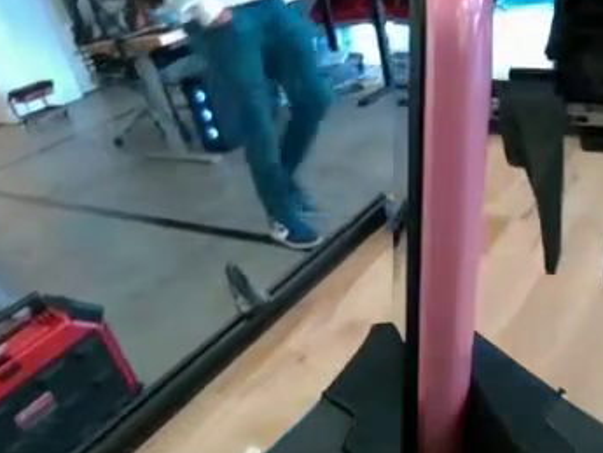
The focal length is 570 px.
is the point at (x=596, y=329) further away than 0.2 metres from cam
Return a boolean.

True

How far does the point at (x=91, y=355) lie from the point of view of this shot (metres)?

The camera is 1.611 metres from the point at (x=91, y=355).

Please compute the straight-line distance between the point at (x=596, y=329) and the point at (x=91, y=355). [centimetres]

About 148.6 centimetres.

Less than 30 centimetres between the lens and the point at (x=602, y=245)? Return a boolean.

False

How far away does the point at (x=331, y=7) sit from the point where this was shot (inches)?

The point at (x=331, y=7) sits about 192.3 inches away.

